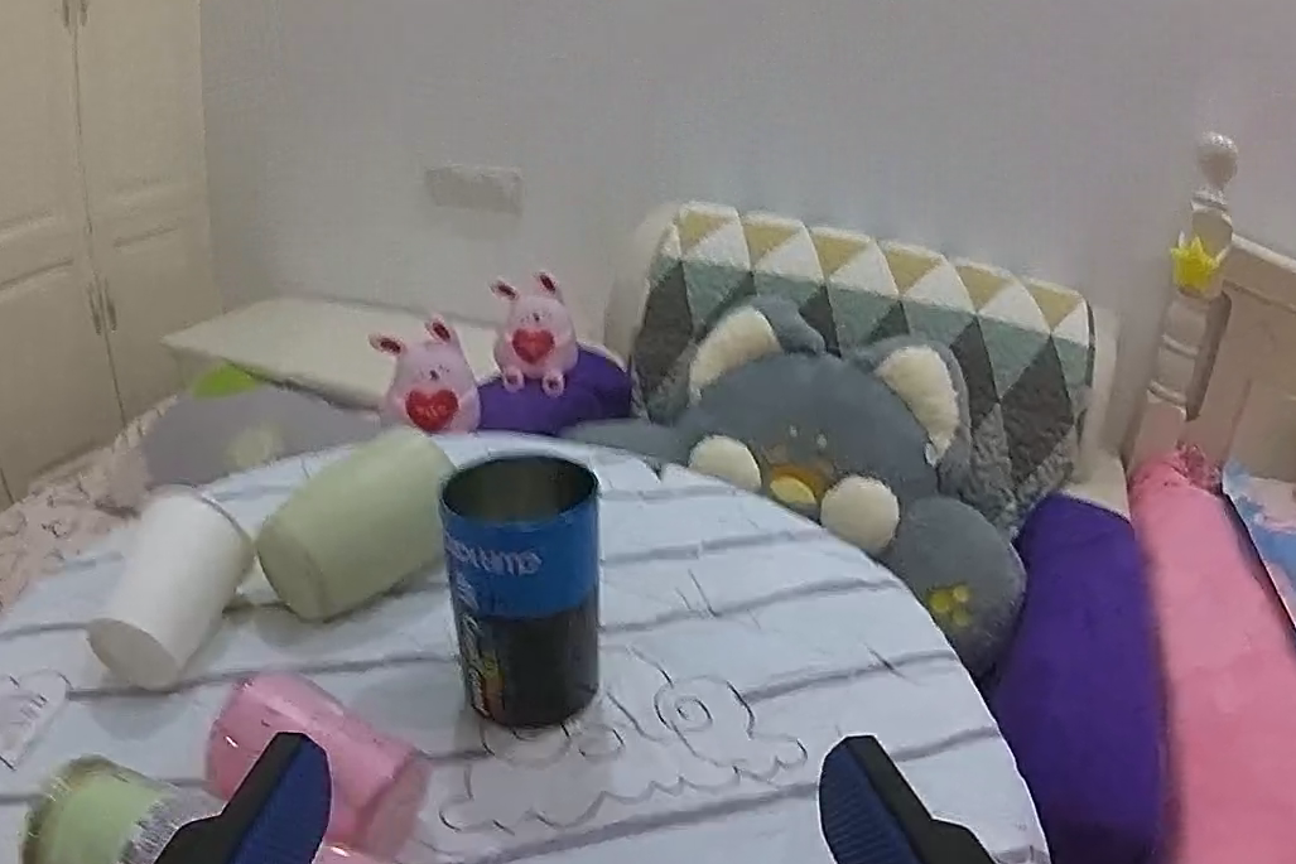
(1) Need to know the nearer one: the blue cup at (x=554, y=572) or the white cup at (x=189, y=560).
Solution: The blue cup is closest.
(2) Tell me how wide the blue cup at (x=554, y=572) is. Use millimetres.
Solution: About 60 millimetres across.
